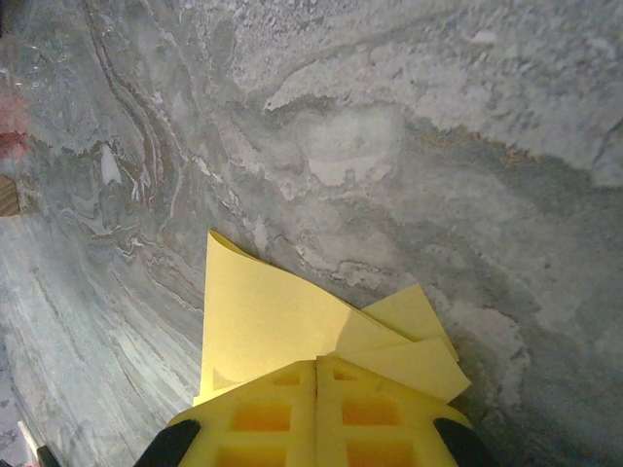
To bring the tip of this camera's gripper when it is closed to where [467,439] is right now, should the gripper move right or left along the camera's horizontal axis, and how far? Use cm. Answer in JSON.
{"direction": "right", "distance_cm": 2.2}

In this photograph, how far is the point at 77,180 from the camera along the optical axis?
7.97 inches

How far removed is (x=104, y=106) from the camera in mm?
161

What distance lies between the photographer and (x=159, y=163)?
0.446 feet

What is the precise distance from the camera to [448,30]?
0.201 ft

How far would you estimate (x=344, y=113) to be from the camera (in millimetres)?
78

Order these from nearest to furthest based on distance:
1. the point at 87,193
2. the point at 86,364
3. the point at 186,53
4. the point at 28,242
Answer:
the point at 186,53 < the point at 87,193 < the point at 86,364 < the point at 28,242

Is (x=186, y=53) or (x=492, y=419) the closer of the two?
(x=492, y=419)

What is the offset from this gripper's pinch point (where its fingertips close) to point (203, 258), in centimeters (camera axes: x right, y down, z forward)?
(-3.7, -2.7, 3.3)

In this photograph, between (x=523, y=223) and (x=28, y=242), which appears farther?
(x=28, y=242)

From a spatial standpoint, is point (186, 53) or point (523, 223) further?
point (186, 53)

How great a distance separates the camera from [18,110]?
266 mm

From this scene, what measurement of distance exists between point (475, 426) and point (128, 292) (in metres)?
0.160

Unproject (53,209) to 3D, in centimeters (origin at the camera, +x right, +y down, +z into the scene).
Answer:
(-17.0, -1.6, 24.7)

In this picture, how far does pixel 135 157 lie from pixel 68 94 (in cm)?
7.8

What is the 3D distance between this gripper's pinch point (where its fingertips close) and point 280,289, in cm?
2.4

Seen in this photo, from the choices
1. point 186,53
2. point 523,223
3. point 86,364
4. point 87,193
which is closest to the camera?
point 523,223

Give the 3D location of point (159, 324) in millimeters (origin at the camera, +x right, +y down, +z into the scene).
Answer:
(-65, 39, 161)

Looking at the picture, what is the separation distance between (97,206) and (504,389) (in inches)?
7.52

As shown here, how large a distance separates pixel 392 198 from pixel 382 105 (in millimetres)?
18

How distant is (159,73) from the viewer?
0.125 m

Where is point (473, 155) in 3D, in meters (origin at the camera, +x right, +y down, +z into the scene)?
(0.026, -0.013, 0.062)

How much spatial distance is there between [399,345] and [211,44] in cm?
9.2

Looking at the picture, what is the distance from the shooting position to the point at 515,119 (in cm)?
5.7

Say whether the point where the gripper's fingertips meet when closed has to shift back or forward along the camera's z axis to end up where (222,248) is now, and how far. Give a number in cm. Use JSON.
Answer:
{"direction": "forward", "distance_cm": 2.1}

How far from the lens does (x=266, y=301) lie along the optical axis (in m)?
0.105

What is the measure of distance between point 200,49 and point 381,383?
0.100m
